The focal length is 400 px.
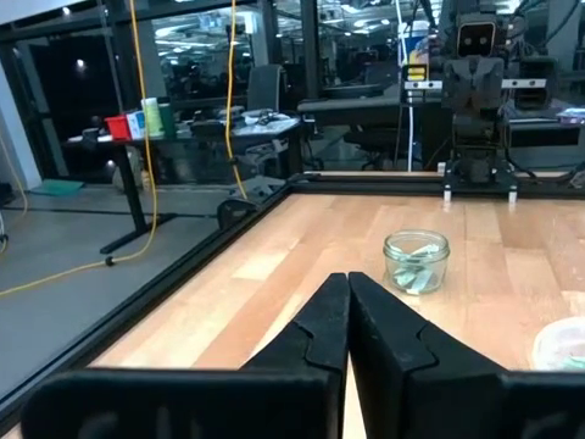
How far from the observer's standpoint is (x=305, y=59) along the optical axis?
114.2 cm

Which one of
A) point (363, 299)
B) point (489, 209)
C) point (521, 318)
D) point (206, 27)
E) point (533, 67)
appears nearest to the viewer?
point (363, 299)

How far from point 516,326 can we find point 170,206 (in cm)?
367.2

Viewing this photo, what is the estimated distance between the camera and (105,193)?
4550 millimetres

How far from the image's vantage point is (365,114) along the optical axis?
3.628ft

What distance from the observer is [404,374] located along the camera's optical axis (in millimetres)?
62

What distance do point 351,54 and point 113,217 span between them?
2.558m

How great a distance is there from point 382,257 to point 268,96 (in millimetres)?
3149

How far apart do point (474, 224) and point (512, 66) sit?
0.738ft

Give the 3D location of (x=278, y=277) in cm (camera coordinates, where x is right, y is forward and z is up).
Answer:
(-1.7, 49.5, -7.3)

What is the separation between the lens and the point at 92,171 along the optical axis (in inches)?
191.92

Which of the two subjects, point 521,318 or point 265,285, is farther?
point 265,285

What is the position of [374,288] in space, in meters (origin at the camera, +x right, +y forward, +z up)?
(0.019, 0.092, -0.016)

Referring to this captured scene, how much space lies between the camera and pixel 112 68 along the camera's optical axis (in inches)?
161.15

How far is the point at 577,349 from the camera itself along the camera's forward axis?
0.274m

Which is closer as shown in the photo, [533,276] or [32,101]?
[533,276]

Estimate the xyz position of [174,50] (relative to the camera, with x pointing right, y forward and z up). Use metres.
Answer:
(-1.133, 3.860, 1.630)

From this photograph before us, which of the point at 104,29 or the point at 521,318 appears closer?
the point at 521,318

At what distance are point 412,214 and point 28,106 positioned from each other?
201.92 inches

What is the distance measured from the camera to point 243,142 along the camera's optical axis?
7.325ft

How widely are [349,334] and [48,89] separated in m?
5.261

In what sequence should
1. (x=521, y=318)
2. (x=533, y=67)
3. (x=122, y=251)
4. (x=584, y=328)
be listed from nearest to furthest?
1. (x=584, y=328)
2. (x=521, y=318)
3. (x=533, y=67)
4. (x=122, y=251)

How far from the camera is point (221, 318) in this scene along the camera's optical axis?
1.376 ft
